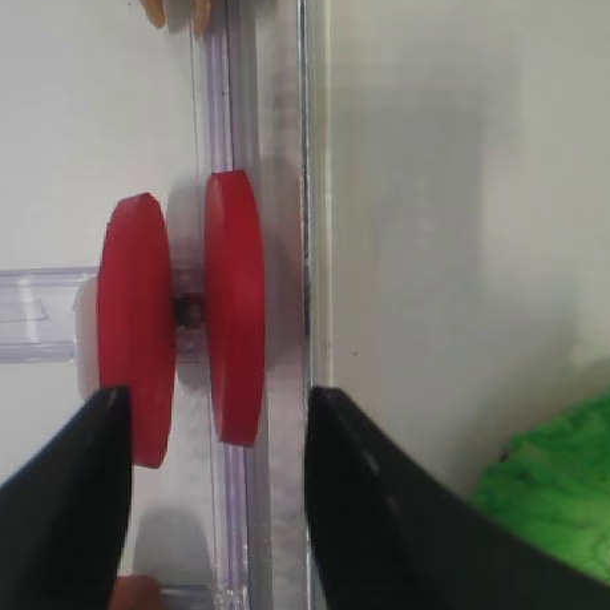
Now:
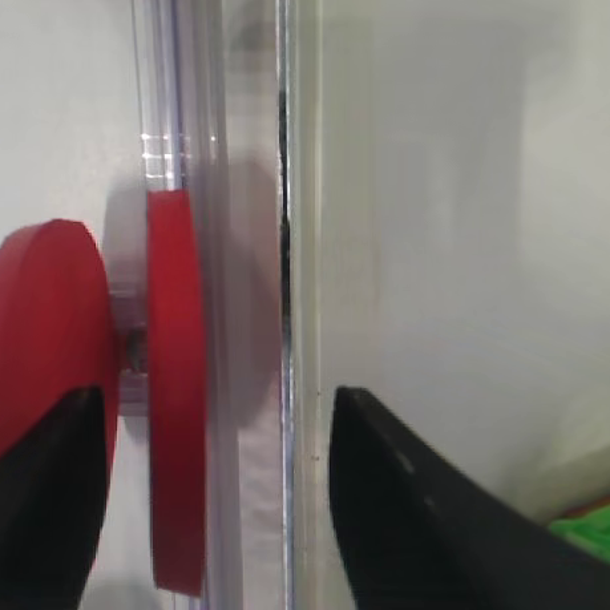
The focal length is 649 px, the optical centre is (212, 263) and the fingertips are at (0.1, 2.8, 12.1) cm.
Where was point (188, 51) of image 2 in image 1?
[235, 88]
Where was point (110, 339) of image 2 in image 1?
[171, 303]
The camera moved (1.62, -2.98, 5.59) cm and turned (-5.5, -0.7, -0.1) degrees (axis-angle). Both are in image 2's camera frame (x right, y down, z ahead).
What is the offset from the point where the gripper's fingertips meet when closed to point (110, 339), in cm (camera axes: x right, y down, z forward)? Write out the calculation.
Match in image 1: (171, 303)
Lens distortion: small
Without the rotation = (171, 303) rotated by (5.5, 0.7, 0.1) degrees = (179, 241)
Shift in y = 241 − 339 = -98 px
Pixels from centre = 241 − 263 = -22 px
Depth = (focal length × move down − pixels from centre × move ahead) / shift = (649 × (-2.98) − (-22) × 5.59) / (-98) = (-1934.02 − (-122.98)) / (-98) = -1811.04 / (-98) = 18.5 cm
Right of the camera = (x − centre x) × depth / focal length = (110 − 212) × 18.5 / 649 = -2.9 cm
Down from the camera = (y − centre y) × depth / focal length = (339 − 263) × 18.5 / 649 = 2.2 cm
Offset = (right, down, depth) − fingertips = (-2.9, 2.2, 18.5) − (0.1, 2.8, 12.1) = (-3.0, -0.6, 6.4) cm
Between the fingers? no
